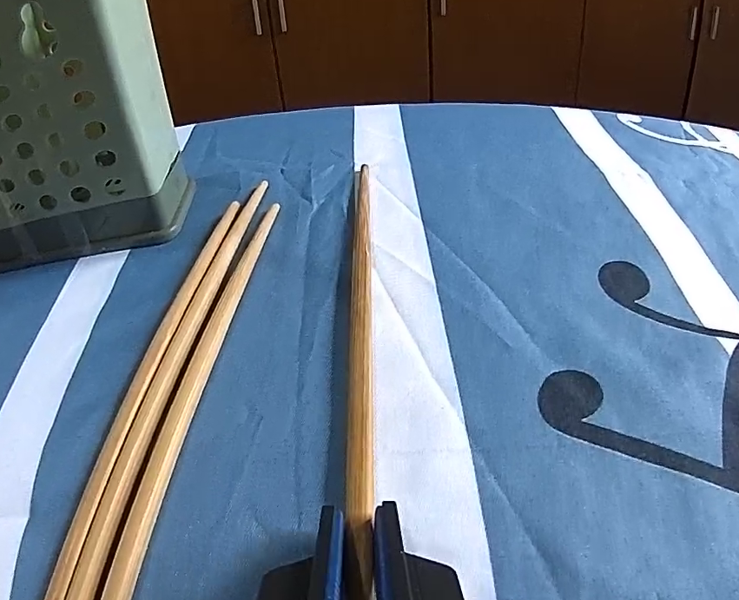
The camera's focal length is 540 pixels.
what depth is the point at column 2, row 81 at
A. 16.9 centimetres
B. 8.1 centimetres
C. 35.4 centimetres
A

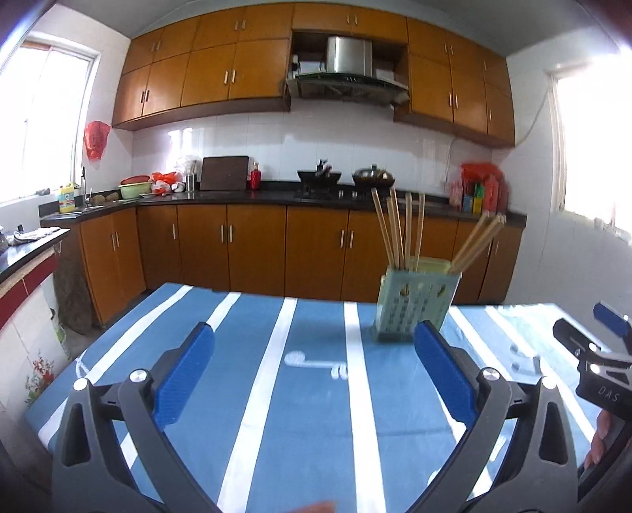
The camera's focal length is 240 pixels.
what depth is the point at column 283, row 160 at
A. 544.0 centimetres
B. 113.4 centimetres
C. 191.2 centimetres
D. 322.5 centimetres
C

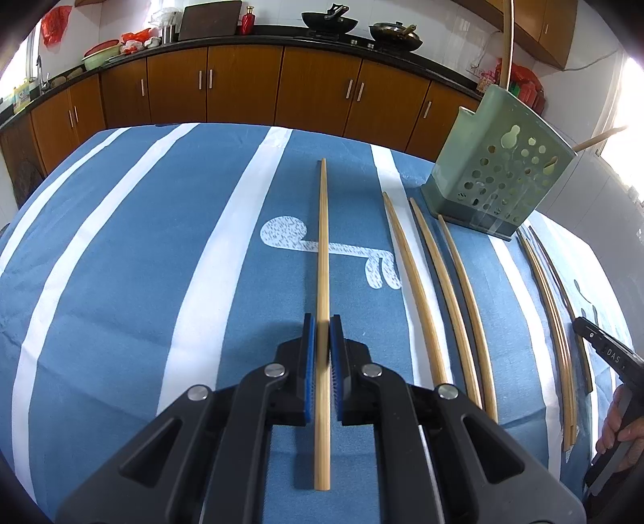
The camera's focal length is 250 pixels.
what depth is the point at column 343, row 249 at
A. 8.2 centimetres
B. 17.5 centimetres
B

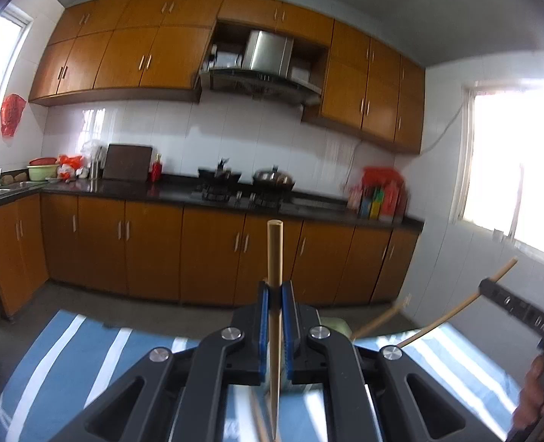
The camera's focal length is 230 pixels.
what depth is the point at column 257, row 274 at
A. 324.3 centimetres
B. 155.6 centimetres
B

